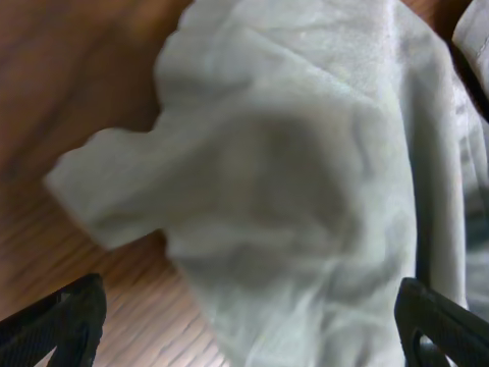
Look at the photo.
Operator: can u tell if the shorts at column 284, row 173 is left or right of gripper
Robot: Right
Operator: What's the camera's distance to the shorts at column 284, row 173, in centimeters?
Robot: ~10.5cm
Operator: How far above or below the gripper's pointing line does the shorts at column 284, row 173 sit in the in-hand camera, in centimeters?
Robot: Up: 3.0cm
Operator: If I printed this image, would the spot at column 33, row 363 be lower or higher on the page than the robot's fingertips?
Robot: Lower
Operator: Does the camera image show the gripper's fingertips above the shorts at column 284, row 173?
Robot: No
